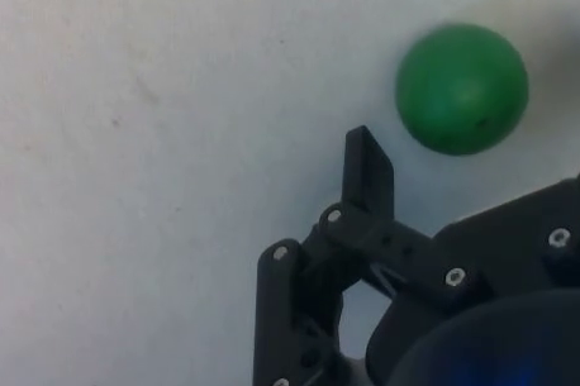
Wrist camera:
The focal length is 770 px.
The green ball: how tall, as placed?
4.1 cm

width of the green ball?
4.3 cm

